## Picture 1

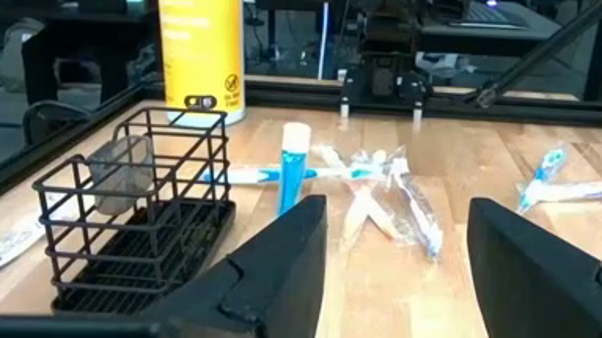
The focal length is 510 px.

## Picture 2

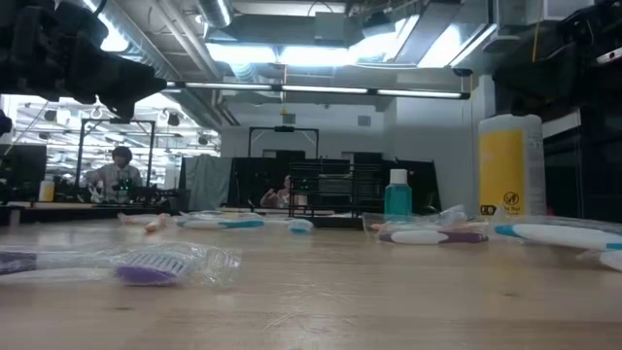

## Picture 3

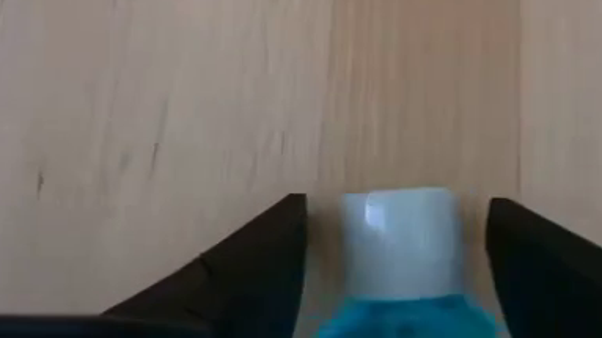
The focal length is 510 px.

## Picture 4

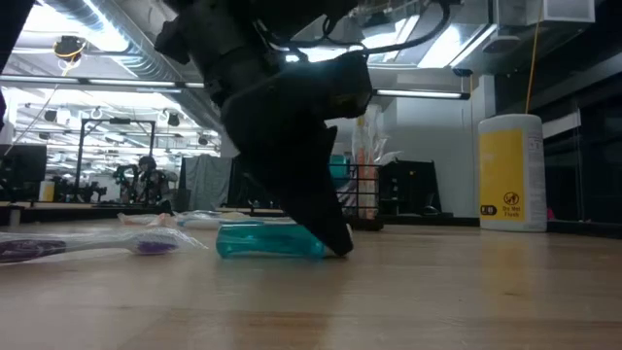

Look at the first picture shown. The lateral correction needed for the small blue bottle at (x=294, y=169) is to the left.
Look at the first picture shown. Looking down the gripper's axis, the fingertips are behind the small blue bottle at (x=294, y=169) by 305 millimeters.
